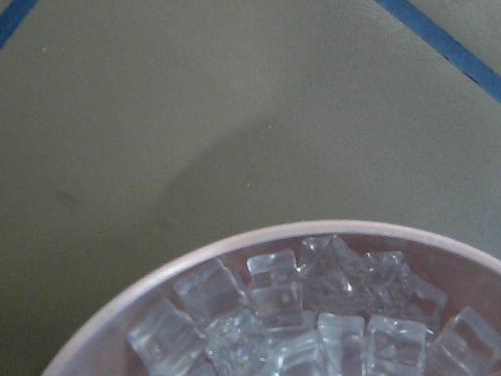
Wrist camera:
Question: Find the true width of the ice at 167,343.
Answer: 2.6 cm

